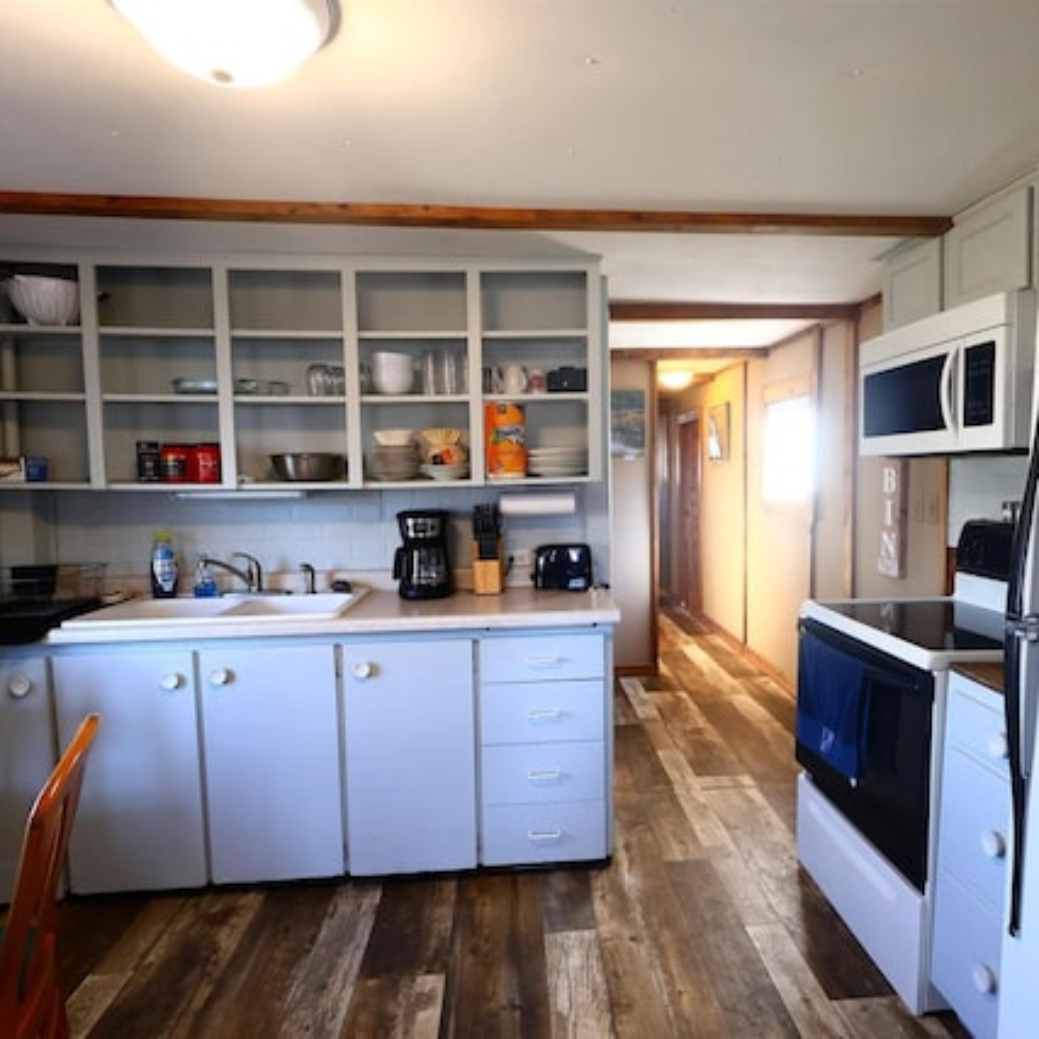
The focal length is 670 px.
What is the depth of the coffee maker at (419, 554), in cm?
266.2
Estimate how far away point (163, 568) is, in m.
2.694
